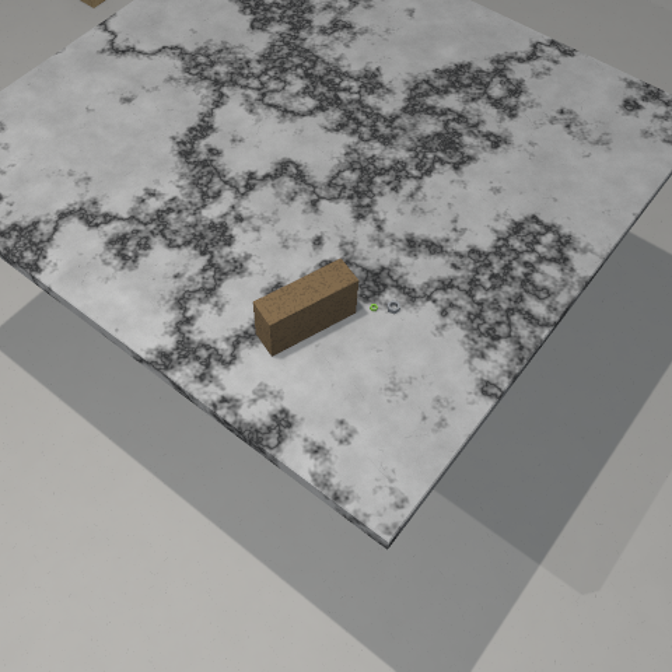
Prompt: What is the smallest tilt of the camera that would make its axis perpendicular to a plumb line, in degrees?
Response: 58 deg

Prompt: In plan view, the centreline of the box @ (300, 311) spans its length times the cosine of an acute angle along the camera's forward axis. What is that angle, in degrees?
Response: 54 deg

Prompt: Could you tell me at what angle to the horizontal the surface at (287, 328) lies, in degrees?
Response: 90 deg

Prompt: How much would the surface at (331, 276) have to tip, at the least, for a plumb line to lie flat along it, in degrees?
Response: 90 deg

